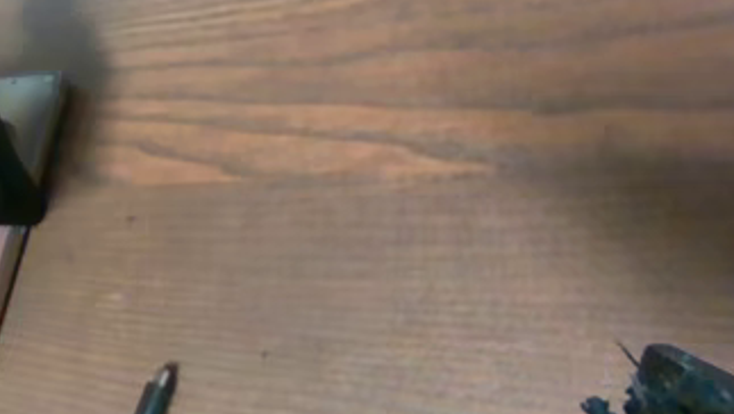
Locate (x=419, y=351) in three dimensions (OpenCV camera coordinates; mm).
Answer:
(16, 48, 257)

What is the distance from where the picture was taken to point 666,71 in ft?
0.837

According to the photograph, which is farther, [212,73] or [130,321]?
[212,73]

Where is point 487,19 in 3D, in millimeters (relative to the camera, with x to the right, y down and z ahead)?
(44, -71, 287)

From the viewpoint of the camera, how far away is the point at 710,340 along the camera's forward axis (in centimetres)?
22.6

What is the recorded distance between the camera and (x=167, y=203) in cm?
32.2

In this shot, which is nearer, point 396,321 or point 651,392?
point 651,392

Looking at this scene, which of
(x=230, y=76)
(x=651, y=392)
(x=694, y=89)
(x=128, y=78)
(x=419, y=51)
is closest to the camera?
(x=651, y=392)

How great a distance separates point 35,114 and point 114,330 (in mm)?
134

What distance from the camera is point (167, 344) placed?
0.975ft

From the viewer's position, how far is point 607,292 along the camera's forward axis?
9.47 inches

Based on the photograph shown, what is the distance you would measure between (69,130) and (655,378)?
33.4 cm

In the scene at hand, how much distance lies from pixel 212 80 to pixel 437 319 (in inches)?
6.10

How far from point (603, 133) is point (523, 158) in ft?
0.085

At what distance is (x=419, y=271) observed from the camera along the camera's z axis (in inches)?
10.46

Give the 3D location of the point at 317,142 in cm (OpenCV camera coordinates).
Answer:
(-2.1, -2.6, 30.0)

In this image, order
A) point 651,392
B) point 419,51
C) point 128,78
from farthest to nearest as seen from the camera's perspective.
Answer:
point 128,78 → point 419,51 → point 651,392

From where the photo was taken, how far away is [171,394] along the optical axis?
289 mm

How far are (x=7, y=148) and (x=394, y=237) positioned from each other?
185 millimetres

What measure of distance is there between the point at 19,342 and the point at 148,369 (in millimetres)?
82

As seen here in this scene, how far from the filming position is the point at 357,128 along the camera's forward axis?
0.295 metres

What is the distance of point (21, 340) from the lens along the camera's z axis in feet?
1.085
